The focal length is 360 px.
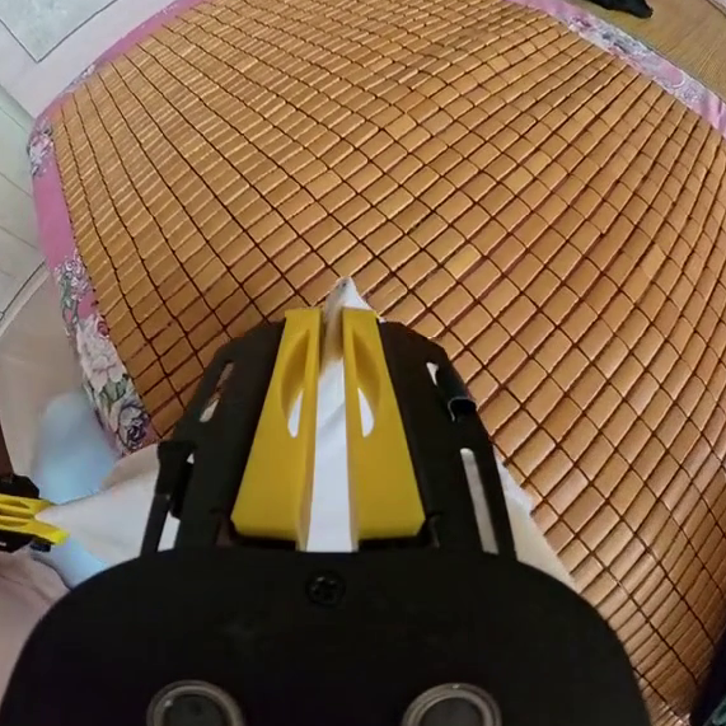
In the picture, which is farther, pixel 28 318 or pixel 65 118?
pixel 28 318

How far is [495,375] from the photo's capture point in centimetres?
30.2

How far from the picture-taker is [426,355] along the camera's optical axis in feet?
0.32

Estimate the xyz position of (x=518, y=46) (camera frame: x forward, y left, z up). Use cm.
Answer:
(36.8, -24.8, 45.1)

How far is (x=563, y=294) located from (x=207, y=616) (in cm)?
35.5

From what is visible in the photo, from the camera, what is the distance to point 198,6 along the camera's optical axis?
0.50 metres

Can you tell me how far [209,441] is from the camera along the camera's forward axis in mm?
72

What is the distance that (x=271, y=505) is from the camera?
6.4 cm

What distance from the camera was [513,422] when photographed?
11.54 inches

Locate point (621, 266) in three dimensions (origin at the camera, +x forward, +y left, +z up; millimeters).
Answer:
(305, -267, 87)

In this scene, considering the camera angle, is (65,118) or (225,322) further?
(65,118)

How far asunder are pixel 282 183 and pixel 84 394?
0.37 m

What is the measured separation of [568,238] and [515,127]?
6.00 inches

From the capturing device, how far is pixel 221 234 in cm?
34.8

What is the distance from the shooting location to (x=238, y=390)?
0.08 metres

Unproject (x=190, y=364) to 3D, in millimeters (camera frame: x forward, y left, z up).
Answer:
(326, 169, -5)

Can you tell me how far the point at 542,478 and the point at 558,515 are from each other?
38 mm

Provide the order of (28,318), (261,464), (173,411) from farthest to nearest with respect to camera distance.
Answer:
(28,318) > (173,411) > (261,464)

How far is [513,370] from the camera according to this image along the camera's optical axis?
0.30 meters

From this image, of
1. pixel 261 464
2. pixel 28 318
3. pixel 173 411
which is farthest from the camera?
pixel 28 318

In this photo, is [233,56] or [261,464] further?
[233,56]

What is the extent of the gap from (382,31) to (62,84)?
81.8 cm

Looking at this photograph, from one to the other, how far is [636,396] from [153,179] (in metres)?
0.61
